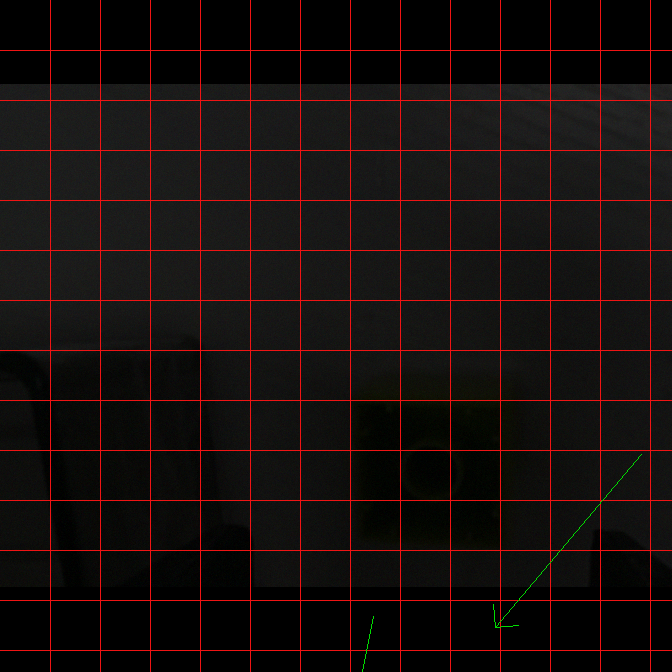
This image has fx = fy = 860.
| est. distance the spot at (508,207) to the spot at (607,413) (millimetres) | 49 |
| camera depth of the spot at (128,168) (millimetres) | 204 |
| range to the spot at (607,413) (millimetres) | 181 |
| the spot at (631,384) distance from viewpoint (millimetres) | 179 |
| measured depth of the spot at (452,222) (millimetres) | 184 |
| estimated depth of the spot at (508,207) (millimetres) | 180 |
